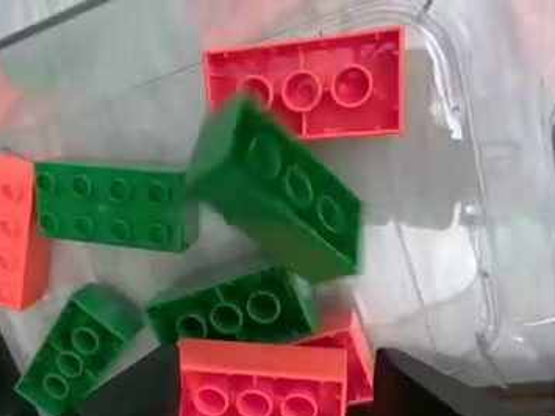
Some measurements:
(1) Pick up or down. In the frame, which way is the orange-red block at 5,244 from the red block at 324,80?
(A) down
(B) up
Solution: A
(2) To be placed on the red block at 324,80, does the long green brick at 99,322 have to go down or up in the frame?
(A) up
(B) down
Solution: A
(3) I'm trying to figure out the layout here. Is the orange-red block at 5,244 on the left or the right of the red block at 324,80 in the photo?
(A) right
(B) left
Solution: B
(4) In terms of width, is the red block at 324,80 smaller than 2 cm?
(A) No
(B) Yes
Solution: A
(5) To reach the long green brick at 99,322, does the orange-red block at 5,244 need to go left or right, judging by the image?
(A) left
(B) right
Solution: B
